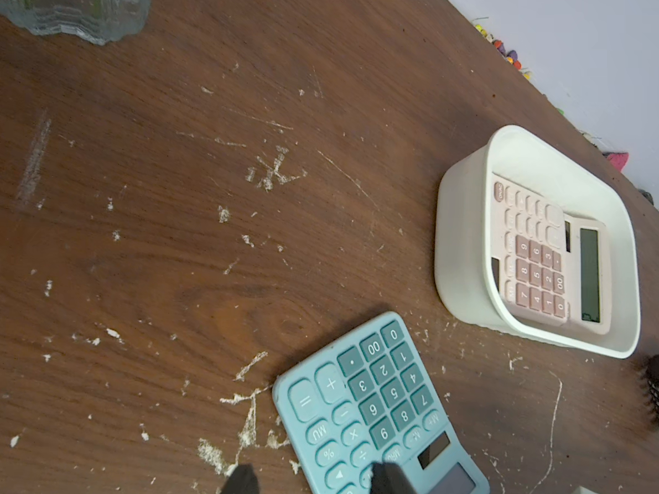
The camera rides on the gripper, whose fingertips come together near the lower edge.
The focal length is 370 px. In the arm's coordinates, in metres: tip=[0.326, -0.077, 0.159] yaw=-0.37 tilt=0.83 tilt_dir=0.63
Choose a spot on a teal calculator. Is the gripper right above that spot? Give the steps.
Teal calculator: at (359, 408)
Where the gripper would land: (182, 409)
Error right in the image ≈ 0.111 m
Error up in the image ≈ -0.005 m
Image right, in the arm's axes = (cos(yaw), sin(yaw)) = (cos(-0.37), sin(-0.37)) = (0.932, -0.362)
Image up, in the arm's axes = (-sin(yaw), cos(yaw)) = (0.362, 0.932)
Move = error right × image right + error up × image up = 0.111 × (0.932, -0.362) + (-0.005) × (0.362, 0.932) = (0.102, -0.045) m
Target = tip + move = (0.326, -0.077) + (0.102, -0.045) = (0.428, -0.122) m
Distance to move = √(0.102² + (-0.045)²) = 0.111 m
Lined up (within 0.02 m)? 0.111 ≥ 0.02, so no
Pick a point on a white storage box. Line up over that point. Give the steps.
White storage box: at (514, 157)
Where the gripper would land: (182, 409)
Error right in the image ≈ 0.272 m
Error up in the image ≈ 0.195 m
Image right, in the arm's axes = (cos(yaw), sin(yaw)) = (cos(-0.37), sin(-0.37)) = (0.932, -0.362)
Image up, in the arm's axes = (-sin(yaw), cos(yaw)) = (0.362, 0.932)
Move = error right × image right + error up × image up = 0.272 × (0.932, -0.362) + 0.195 × (0.362, 0.932) = (0.324, 0.083) m
Target = tip + move = (0.326, -0.077) + (0.324, 0.083) = (0.650, 0.006) m
Distance to move = √(0.324² + 0.083²) = 0.334 m
Lined up to begin with (within 0.02 m)? 0.334 ≥ 0.02, so no
